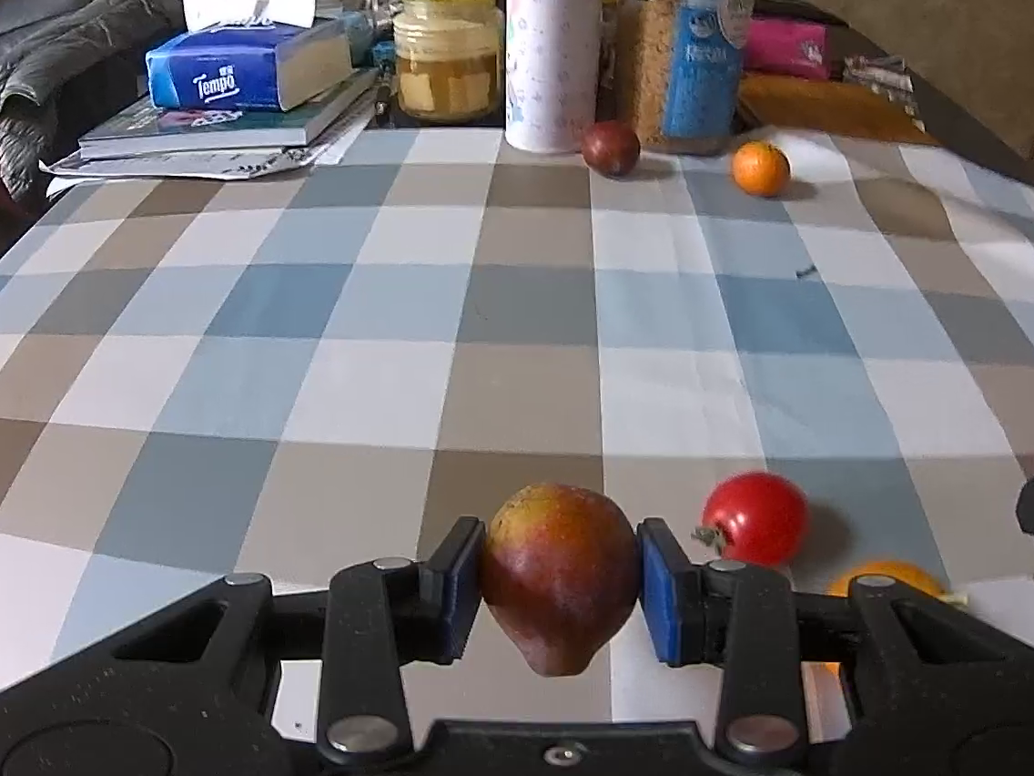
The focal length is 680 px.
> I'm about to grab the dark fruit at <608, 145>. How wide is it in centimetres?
3.7
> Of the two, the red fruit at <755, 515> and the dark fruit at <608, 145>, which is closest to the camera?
red fruit
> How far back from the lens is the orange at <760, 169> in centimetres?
40.9
